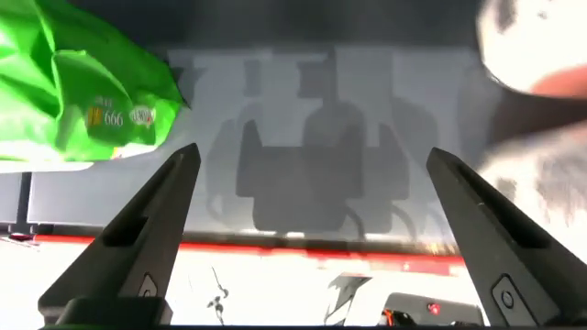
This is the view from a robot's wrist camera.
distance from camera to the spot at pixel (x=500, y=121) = 0.195 m
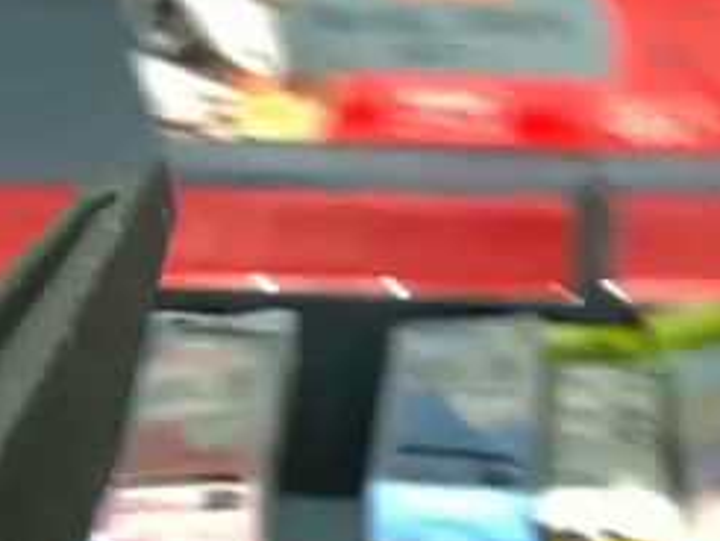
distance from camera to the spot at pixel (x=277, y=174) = 0.377 m
